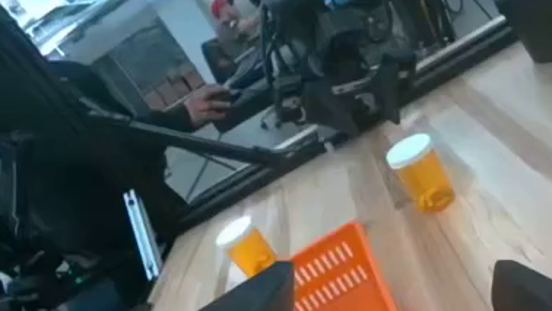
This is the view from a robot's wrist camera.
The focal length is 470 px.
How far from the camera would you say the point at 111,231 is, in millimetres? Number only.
838

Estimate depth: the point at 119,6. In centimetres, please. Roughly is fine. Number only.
389

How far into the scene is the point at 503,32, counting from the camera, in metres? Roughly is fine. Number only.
0.69

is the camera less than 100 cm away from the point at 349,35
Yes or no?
yes

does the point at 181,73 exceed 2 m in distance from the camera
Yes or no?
yes

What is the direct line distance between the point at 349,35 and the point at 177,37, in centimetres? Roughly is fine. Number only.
359

